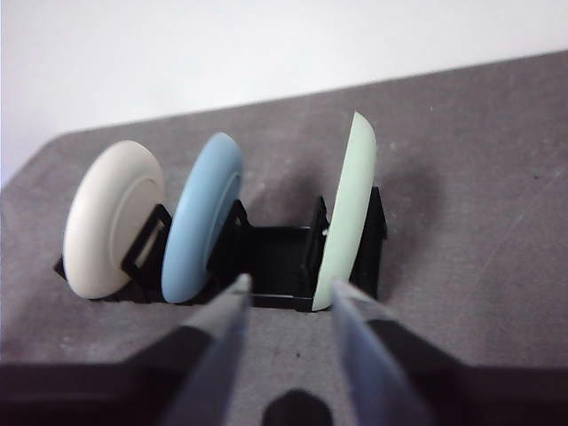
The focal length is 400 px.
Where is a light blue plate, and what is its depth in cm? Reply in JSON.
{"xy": [211, 190], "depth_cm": 38.4}
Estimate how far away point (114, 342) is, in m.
0.505
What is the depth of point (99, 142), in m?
0.914
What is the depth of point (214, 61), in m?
0.794
